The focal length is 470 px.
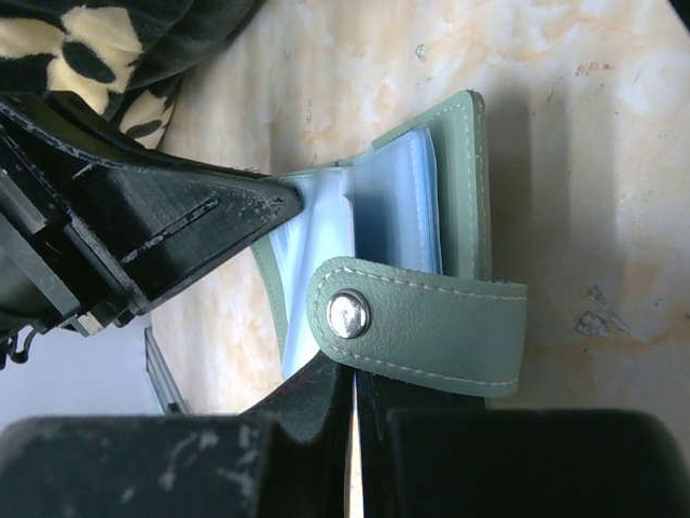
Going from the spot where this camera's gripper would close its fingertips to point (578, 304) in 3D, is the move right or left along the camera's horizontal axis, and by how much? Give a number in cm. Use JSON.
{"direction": "right", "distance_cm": 4.9}

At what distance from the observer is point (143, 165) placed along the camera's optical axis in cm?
19.9

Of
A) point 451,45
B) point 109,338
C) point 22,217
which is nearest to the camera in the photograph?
point 451,45

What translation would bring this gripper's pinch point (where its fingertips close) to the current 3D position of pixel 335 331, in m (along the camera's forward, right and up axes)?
(-0.056, -0.007, 0.007)

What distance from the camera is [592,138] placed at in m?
0.099

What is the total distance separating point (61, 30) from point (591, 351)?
0.311 metres

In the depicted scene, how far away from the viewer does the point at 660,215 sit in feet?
0.289

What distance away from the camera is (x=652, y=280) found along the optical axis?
9.0cm

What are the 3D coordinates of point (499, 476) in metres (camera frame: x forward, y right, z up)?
(0.030, 0.010, -0.014)

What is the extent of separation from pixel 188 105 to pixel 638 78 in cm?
38.9

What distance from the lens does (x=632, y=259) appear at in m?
0.094

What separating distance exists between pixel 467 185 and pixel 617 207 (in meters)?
0.032

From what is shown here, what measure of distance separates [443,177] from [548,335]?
0.155 feet

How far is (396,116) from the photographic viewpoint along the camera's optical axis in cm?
16.0

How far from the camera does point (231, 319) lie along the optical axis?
353mm

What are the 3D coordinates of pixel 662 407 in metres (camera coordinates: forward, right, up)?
(0.090, 0.065, -0.030)

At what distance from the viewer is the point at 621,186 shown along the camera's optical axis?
94 mm

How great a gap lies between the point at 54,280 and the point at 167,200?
0.054m

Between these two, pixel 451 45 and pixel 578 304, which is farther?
pixel 451 45

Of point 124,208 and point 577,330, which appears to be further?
point 124,208

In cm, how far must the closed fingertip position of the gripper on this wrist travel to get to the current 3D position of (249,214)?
8.6

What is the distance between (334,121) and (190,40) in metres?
0.141

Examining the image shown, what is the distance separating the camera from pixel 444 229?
0.114 metres

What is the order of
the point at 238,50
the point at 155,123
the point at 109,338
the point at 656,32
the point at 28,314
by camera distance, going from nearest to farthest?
1. the point at 656,32
2. the point at 28,314
3. the point at 238,50
4. the point at 155,123
5. the point at 109,338

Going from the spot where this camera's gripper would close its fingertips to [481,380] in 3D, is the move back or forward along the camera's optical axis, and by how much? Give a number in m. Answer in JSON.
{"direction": "back", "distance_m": 0.062}

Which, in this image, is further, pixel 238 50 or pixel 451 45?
pixel 238 50

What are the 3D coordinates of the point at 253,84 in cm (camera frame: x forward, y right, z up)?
(27.3, -5.2, 10.0)
